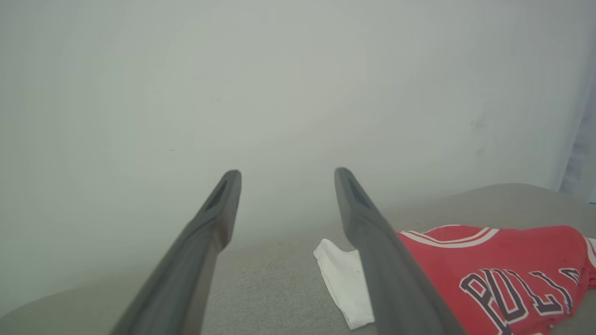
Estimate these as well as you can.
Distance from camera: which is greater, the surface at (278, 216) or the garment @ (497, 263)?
surface at (278, 216)
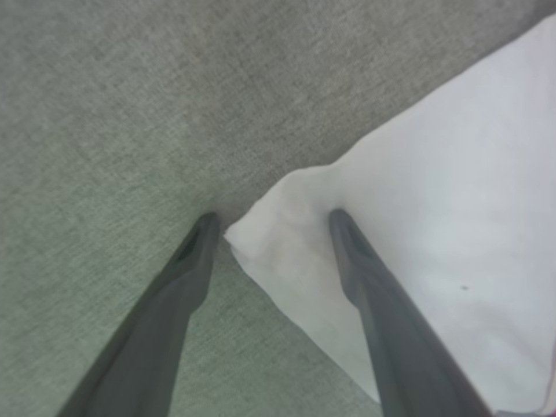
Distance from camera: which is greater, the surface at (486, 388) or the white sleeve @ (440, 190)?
surface at (486, 388)
